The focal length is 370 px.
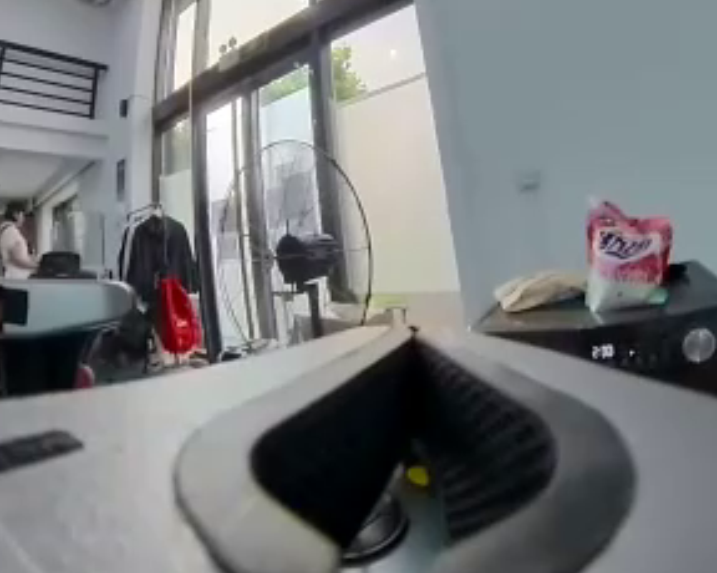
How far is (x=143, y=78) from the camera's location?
367.0 cm

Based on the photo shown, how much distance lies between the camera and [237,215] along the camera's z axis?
10.045ft

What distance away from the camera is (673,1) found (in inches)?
33.14

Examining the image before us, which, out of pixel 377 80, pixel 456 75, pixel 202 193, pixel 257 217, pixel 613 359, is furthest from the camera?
pixel 202 193

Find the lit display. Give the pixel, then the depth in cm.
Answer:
(603, 352), 69.3 cm

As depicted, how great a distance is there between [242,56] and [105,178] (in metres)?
2.718

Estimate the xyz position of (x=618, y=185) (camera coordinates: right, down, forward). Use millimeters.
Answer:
(983, -324, 1193)

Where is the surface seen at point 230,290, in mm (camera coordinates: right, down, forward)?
(-1096, 62, 3349)

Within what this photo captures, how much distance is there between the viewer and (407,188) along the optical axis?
2.116 m

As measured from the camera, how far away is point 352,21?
6.882 ft

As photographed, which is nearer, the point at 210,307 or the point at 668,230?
the point at 668,230

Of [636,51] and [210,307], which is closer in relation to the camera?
[636,51]

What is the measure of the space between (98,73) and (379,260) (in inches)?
190.76

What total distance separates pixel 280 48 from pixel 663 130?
2585 millimetres

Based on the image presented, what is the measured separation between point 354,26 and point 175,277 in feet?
8.288

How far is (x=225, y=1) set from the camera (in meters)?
2.969

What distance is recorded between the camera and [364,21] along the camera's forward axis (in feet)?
6.765

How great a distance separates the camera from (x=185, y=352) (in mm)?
3113
